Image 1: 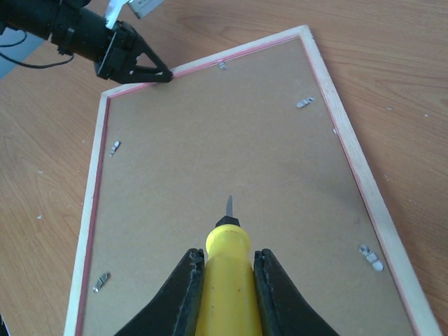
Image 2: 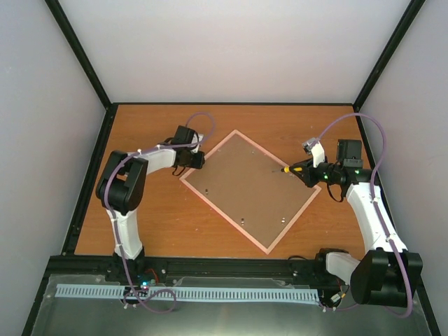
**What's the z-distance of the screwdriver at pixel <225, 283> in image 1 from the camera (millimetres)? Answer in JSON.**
{"estimate_mm": 68}

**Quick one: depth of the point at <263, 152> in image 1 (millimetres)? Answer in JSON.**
{"estimate_mm": 322}

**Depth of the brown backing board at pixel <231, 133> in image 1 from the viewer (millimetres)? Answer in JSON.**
{"estimate_mm": 349}

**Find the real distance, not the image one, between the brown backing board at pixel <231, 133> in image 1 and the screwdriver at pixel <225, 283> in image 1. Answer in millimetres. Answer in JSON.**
{"estimate_mm": 290}

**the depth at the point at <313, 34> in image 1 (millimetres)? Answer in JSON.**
{"estimate_mm": 389}

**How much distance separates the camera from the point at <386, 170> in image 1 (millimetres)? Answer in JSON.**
{"estimate_mm": 273}

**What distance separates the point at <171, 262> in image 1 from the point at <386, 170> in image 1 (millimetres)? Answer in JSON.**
{"estimate_mm": 243}

